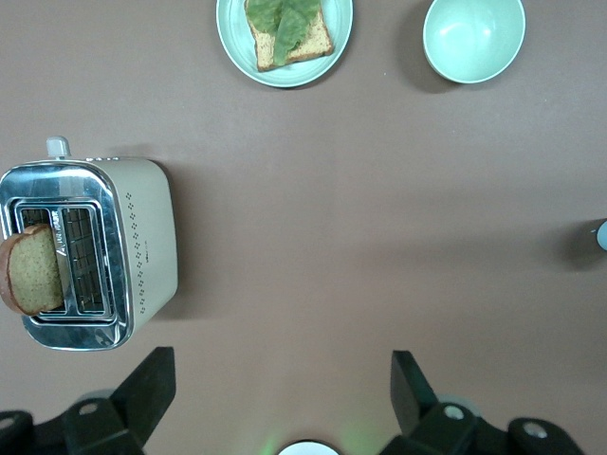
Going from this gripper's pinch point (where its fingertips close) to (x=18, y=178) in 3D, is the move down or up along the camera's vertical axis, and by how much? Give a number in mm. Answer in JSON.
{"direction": "up", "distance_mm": 126}

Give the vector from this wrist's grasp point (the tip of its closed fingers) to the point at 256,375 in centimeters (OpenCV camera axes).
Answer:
(-8.3, 20.6, 51.8)

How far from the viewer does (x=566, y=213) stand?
23.30 inches

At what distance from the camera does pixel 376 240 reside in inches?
24.29

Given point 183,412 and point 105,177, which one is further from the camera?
point 183,412

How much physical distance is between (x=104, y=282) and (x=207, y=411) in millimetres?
371

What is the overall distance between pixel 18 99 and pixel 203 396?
0.607 m

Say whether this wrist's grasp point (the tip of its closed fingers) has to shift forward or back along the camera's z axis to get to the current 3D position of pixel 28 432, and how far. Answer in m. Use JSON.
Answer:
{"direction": "back", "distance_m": 0.066}

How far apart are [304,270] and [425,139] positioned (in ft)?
0.953

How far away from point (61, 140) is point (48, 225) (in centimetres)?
11.4

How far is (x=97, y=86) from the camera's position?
1.923 ft

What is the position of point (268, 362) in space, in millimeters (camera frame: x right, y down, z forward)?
(-69, 241, 675)

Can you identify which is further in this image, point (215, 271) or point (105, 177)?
point (215, 271)

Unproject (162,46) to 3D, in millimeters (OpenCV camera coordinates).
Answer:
(-225, -289, 569)

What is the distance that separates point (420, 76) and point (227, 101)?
30.3 centimetres

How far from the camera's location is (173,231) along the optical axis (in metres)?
0.603

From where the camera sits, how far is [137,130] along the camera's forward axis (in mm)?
598

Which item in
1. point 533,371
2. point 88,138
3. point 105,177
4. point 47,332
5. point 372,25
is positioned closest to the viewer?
point 105,177

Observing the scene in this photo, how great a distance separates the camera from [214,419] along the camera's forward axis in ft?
2.316

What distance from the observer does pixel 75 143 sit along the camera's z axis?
1.991ft

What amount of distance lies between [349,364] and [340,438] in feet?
0.524

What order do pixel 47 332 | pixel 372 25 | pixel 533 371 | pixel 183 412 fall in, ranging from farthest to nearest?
pixel 183 412
pixel 533 371
pixel 372 25
pixel 47 332

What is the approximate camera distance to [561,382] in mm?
654

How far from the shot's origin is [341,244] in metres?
0.621

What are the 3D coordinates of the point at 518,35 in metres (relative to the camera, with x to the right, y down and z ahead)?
(0.289, -0.268, 0.497)

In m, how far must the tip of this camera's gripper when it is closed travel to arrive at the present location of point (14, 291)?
0.419

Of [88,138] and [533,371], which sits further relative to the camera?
[533,371]
